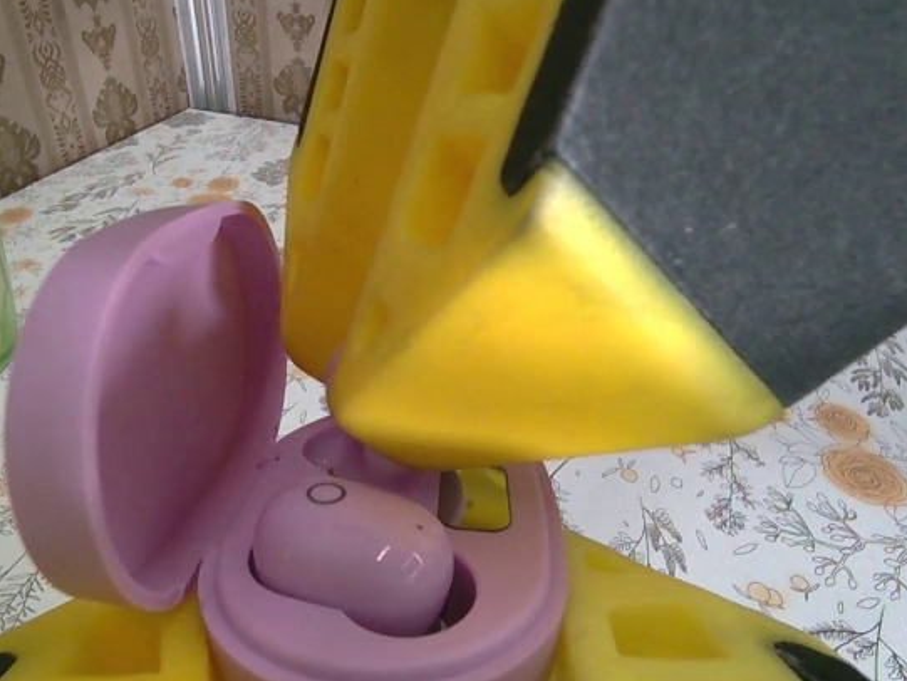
1. Let me know the length of the purple earbud.
[1] 0.073 meters
[2] 0.020 meters
[3] 0.038 meters
2
2. What's the 3D distance the purple charging case located at x=141, y=495 to the purple earbud located at x=357, y=549?
[1] 0.024 meters
[2] 0.013 meters
1
3. Work out how far the purple earbud is from the camera's viewpoint.
[1] 0.030 meters
[2] 0.063 meters
2
4. How wide is the purple earbud where the fingers would close on it? (in metres)
0.013 meters
